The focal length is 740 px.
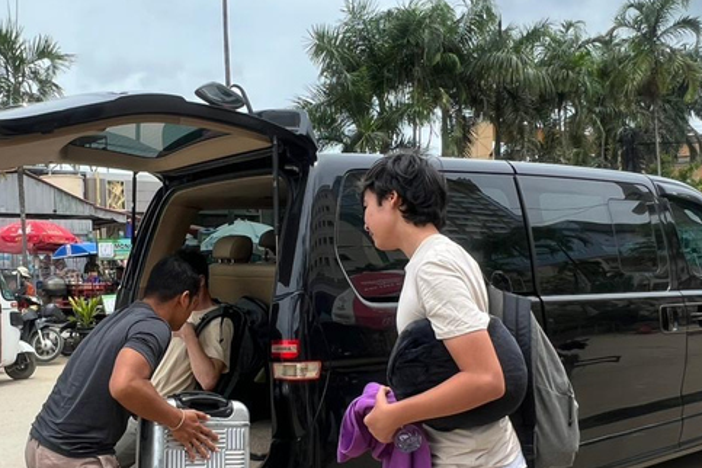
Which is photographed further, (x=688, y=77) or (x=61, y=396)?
(x=688, y=77)

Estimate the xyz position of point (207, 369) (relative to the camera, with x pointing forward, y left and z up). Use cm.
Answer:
(310, 62, -59)

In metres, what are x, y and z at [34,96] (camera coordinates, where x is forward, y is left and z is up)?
(14.67, 6.43, 2.79)

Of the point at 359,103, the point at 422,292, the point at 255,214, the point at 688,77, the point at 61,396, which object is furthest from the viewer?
the point at 688,77

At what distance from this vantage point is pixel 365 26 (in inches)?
668

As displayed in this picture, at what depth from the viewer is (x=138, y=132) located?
9.87ft

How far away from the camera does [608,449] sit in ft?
12.4

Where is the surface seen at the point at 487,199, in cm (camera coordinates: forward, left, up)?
(352, -63, 16)

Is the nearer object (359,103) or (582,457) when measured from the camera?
(582,457)

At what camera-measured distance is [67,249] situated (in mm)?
19304

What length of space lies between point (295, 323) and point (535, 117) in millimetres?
17032

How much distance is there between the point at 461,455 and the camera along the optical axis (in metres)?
2.05

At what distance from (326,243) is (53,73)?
13.7 meters

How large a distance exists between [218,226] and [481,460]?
2881 millimetres

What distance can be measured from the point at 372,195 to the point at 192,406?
1108 millimetres

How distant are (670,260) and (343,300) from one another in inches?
90.5

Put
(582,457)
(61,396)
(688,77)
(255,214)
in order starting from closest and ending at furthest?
(61,396) < (582,457) < (255,214) < (688,77)

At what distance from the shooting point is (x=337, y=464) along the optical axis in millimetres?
2799

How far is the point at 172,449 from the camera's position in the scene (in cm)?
248

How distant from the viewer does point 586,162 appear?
20.7 metres

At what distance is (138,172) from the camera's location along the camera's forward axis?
3.81m

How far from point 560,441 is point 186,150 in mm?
2089

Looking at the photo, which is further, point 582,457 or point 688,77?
point 688,77
